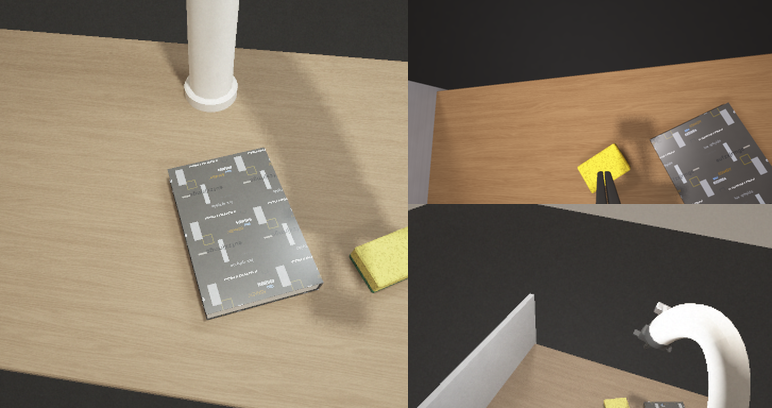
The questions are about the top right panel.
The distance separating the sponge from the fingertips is 27 cm.
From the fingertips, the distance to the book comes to 30 cm.
